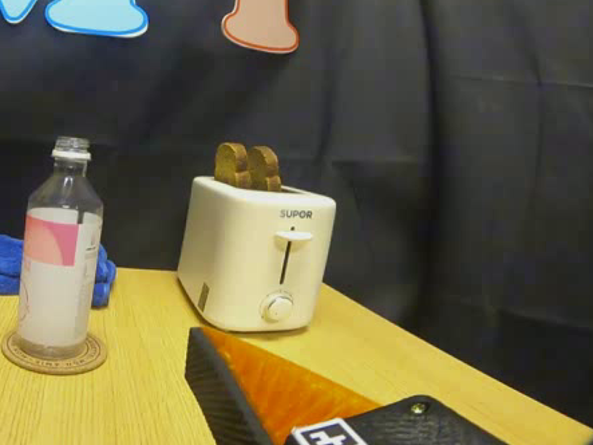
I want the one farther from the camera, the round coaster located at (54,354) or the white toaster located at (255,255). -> I'd go with the white toaster.
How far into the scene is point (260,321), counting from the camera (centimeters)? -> 38 centimeters from the camera.
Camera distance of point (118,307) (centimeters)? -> I'd say 40 centimeters.
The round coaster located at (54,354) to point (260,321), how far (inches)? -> It's about 7 inches.
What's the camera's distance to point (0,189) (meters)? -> I'd say 0.42 meters.
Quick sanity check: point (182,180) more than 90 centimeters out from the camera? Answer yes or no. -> No
